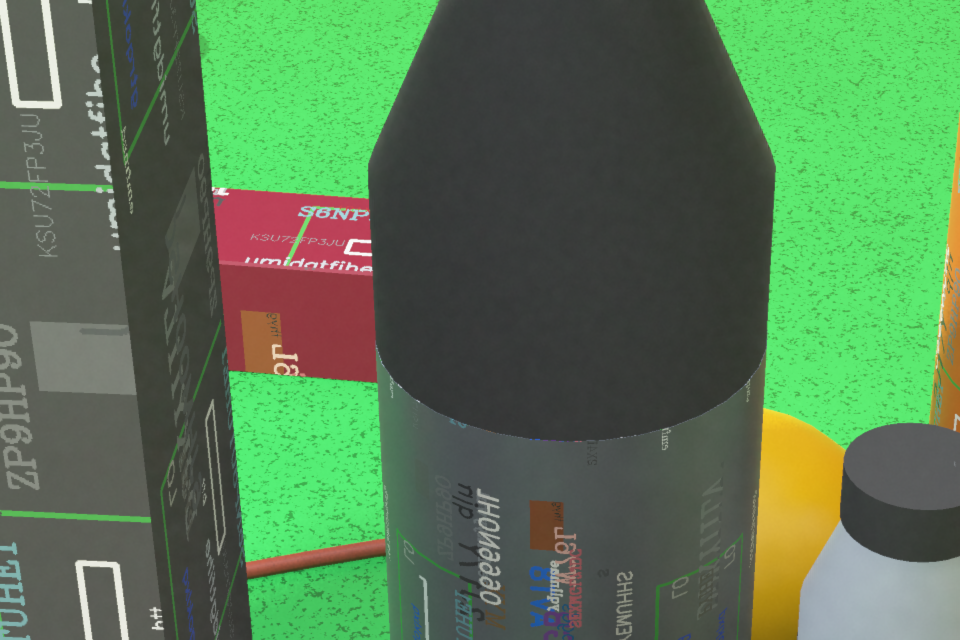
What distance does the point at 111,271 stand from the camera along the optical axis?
0.336 metres

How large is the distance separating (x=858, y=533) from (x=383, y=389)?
0.101 m

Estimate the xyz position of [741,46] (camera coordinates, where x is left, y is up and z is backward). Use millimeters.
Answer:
(-99, 103, -911)

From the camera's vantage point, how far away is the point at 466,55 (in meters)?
0.421

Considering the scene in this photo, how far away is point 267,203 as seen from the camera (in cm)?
73.8

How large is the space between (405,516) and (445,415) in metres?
0.033

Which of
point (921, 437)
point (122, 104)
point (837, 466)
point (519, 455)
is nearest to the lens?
point (122, 104)

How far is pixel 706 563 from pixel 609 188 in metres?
0.087

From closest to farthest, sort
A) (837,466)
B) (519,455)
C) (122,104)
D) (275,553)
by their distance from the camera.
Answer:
(122,104), (519,455), (837,466), (275,553)

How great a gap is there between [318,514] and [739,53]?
316 mm

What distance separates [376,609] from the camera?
0.634m

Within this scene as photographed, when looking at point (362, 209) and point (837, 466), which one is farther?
point (362, 209)

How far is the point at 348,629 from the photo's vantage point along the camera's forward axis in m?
0.627

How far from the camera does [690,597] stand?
0.466m

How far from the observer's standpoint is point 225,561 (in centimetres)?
41.7

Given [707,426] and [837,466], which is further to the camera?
[837,466]

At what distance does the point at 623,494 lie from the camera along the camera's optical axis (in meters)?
0.445

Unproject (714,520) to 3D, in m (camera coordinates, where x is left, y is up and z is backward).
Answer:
(-0.045, -0.038, -0.461)

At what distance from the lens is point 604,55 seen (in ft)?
1.355

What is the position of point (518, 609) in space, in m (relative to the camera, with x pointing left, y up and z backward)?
(-0.007, -0.055, -0.461)

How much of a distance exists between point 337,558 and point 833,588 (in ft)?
0.621

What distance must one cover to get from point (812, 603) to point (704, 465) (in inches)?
2.55
